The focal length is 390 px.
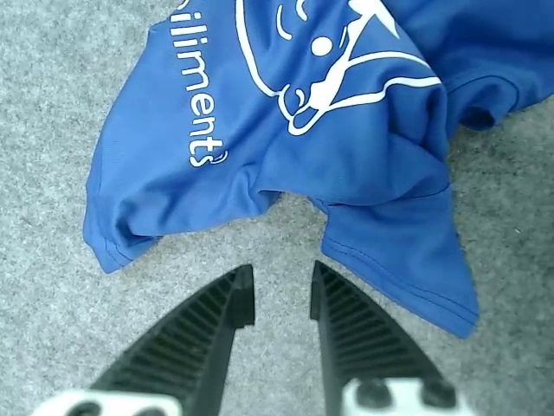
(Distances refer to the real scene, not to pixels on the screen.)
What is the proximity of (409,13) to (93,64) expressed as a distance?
19.0cm

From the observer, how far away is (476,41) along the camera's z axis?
8.12 inches

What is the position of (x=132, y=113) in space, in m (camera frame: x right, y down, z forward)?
(-0.081, -0.054, 0.222)

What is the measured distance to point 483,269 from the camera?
234 mm

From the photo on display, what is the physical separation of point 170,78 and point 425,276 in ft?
0.589

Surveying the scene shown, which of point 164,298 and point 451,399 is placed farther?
point 164,298

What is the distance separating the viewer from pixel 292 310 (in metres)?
0.248

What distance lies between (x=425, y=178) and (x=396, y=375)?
0.128m

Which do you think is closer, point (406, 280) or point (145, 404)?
point (145, 404)

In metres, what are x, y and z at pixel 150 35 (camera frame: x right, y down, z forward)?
(-0.068, -0.094, 0.213)

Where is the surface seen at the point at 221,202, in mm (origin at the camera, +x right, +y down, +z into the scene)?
(-33, -4, 235)

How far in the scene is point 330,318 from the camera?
10.5 centimetres

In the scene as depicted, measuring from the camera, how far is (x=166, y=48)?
204 mm

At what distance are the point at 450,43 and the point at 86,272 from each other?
0.850ft

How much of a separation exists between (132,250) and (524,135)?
0.782 ft

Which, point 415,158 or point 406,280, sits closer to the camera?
point 415,158

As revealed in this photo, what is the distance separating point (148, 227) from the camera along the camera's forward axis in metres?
0.233

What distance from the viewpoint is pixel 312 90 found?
0.206 m

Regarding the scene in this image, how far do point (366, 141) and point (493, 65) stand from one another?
0.288 ft

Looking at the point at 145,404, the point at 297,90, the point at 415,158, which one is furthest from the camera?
the point at 297,90

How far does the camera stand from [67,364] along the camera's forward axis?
0.269 meters

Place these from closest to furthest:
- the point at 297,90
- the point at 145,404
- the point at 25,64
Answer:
1. the point at 145,404
2. the point at 297,90
3. the point at 25,64

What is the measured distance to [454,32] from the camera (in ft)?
0.663
